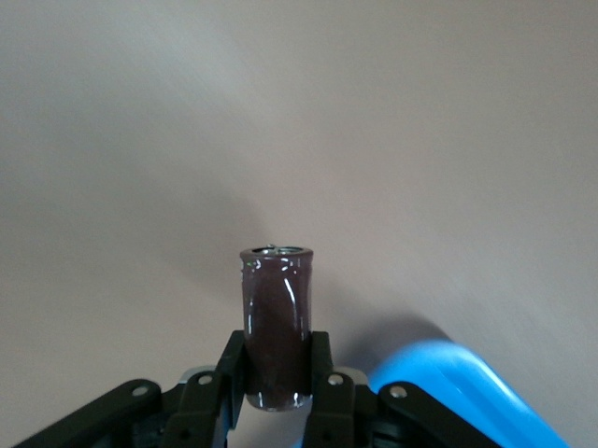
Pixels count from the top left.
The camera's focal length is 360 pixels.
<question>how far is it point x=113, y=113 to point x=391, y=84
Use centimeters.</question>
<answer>17.5 centimetres</answer>
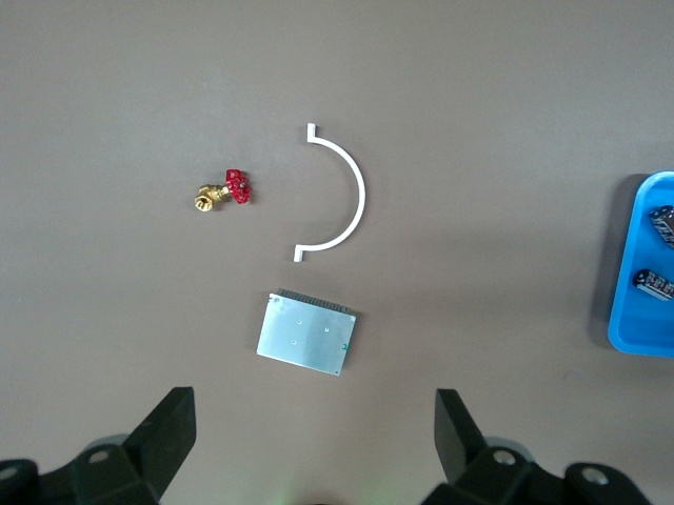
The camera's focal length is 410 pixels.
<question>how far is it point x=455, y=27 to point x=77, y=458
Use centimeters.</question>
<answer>62.3 centimetres</answer>
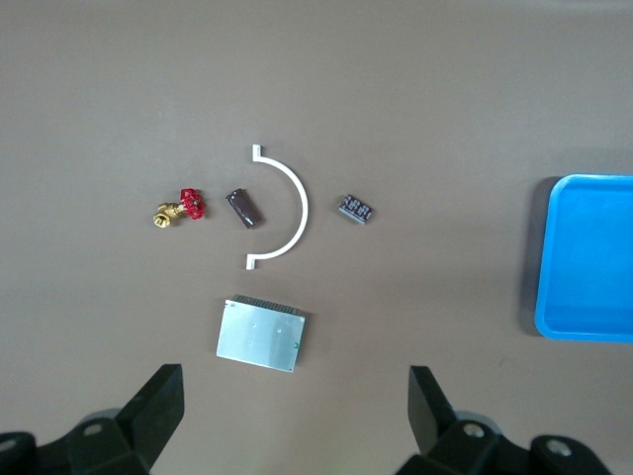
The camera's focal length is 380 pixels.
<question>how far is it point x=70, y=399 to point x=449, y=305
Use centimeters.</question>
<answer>68.9 centimetres</answer>
